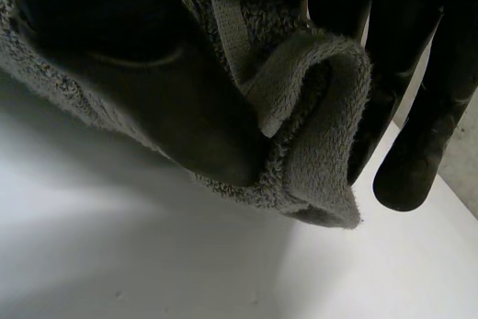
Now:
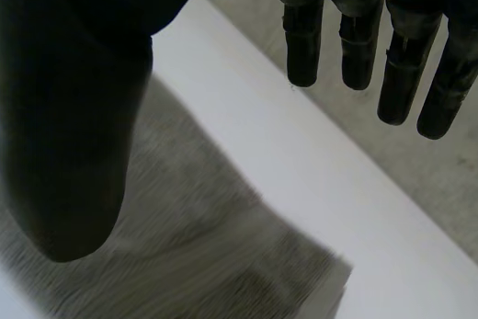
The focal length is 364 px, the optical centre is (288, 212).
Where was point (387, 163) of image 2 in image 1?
[476, 203]
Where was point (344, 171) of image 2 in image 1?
[435, 202]
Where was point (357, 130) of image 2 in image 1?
[446, 165]
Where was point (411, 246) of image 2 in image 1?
out of view
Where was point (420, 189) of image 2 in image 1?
out of view
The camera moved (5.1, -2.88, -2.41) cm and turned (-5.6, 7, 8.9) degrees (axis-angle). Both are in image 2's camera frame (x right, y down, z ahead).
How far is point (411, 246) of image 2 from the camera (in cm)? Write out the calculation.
Same point in image 1: out of view, so can't triangulate
Depth ≈ 50.7 cm
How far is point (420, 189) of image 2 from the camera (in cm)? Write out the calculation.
Same point in image 1: out of view, so can't triangulate
Depth ≈ 65.1 cm
